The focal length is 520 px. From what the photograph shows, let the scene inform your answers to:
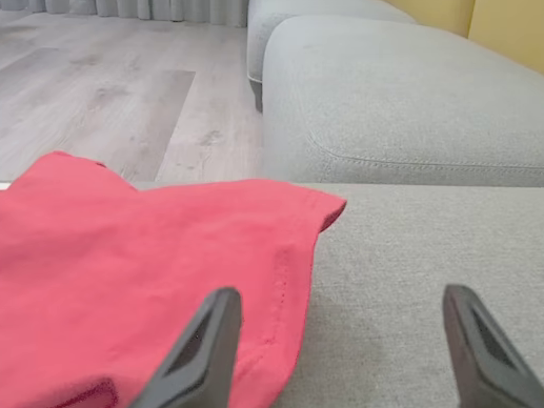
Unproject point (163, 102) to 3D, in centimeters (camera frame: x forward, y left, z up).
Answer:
(188.7, 36.5, 34.6)

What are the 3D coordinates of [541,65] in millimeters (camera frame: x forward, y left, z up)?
(1121, -605, 314)

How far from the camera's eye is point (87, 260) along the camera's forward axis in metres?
0.20

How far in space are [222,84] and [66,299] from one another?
2030mm

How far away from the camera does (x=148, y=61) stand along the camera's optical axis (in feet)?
7.98

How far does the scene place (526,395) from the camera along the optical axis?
0.242 ft

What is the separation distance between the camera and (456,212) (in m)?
0.35

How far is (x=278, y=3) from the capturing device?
1884 millimetres

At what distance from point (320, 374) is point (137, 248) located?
0.09 metres

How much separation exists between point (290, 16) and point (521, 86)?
0.97 meters

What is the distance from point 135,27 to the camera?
318.8cm

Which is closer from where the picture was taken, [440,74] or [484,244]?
[484,244]

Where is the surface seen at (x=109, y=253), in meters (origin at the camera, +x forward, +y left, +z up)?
(0.201, 0.060, -0.019)

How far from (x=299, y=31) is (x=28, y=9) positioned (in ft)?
9.15

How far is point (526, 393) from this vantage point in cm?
7.4

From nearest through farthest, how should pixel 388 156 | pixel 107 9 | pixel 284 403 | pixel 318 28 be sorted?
pixel 284 403 → pixel 388 156 → pixel 318 28 → pixel 107 9

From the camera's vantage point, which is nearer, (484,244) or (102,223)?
(102,223)

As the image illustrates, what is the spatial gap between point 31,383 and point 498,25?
4.886ft

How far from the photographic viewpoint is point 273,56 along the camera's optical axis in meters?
1.24

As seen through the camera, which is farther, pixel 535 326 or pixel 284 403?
pixel 535 326

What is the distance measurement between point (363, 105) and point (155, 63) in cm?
189.2

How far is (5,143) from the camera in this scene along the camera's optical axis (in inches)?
58.11

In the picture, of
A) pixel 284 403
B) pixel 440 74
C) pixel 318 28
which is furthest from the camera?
pixel 318 28
